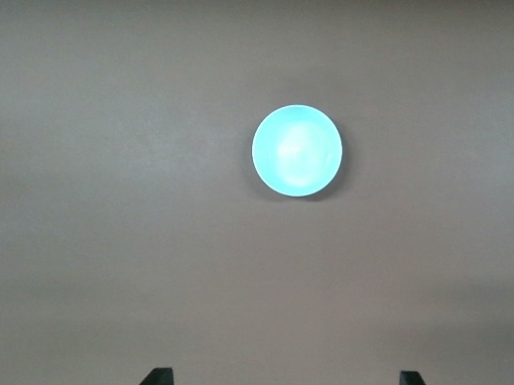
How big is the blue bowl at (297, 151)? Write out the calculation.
Actual size: about 12.1 cm
Opposite edges: (297, 105), (297, 196)
Size in the image = 196 - 105 = 91 px
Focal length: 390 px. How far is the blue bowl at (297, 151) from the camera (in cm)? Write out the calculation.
Depth = focal length * actual size / size in the image = 390 * 12.1 / 91 = 51.9 cm
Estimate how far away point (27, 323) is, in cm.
60.3
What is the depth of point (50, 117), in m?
0.56
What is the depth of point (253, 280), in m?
0.57
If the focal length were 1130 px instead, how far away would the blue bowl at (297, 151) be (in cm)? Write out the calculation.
Depth = focal length * actual size / size in the image = 1130 * 12.1 / 91 = 150.3 cm
